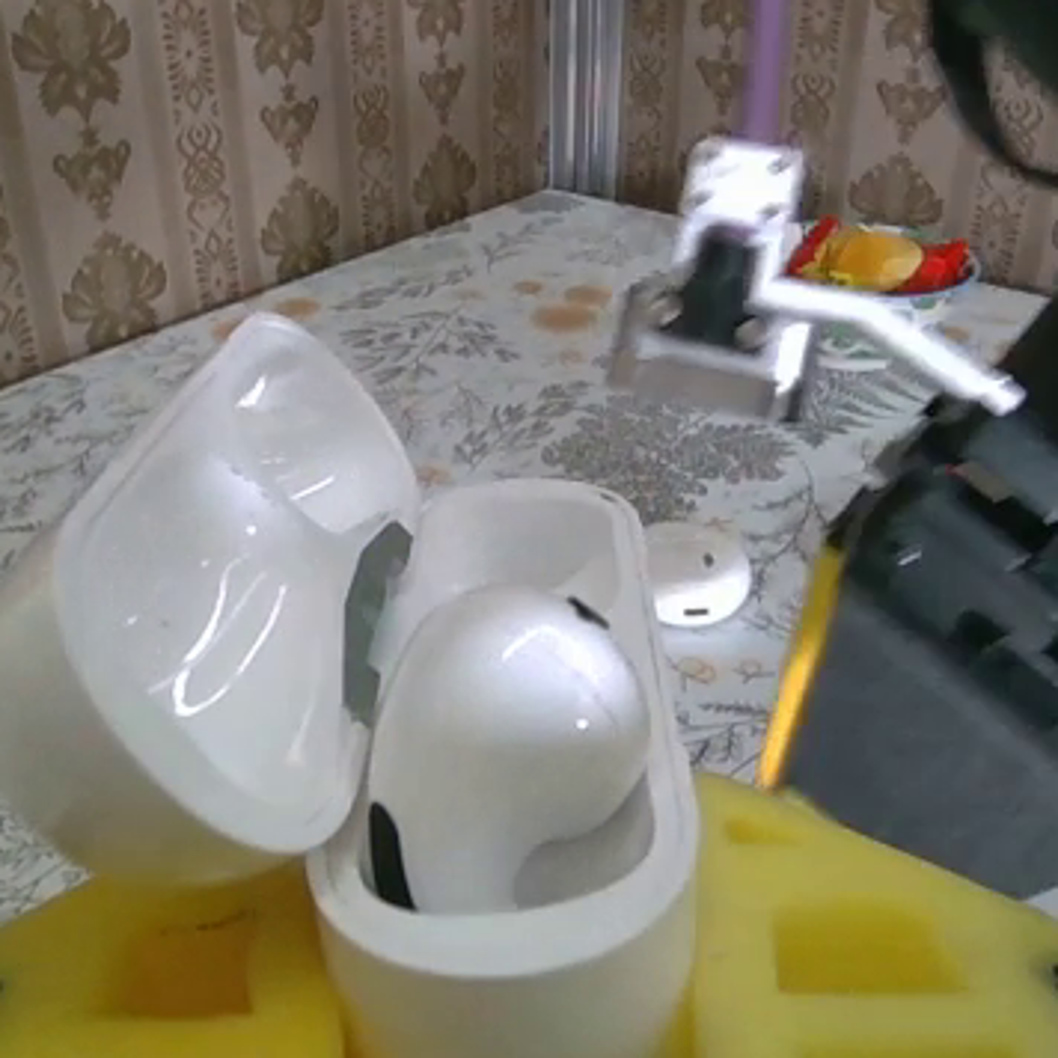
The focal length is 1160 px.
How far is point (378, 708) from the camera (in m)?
0.067
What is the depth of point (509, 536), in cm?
9.7
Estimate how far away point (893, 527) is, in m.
0.195
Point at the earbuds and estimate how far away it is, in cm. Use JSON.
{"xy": [530, 708], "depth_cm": 5.9}
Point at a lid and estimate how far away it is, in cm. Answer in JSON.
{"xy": [182, 592], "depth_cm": 6.3}
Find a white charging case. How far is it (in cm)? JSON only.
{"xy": [509, 1000], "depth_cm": 5.3}
